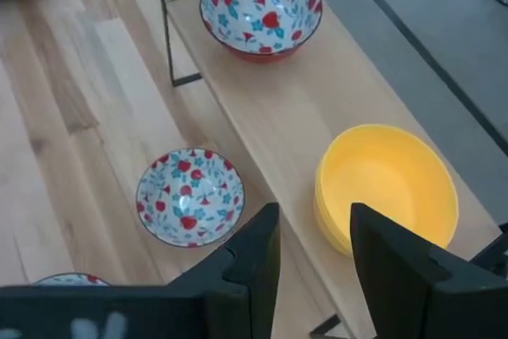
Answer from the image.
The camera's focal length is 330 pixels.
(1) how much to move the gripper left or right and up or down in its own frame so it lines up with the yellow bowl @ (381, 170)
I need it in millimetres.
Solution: 82 millimetres right / 68 millimetres down
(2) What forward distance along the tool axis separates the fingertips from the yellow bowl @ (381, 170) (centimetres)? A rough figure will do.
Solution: 20 centimetres
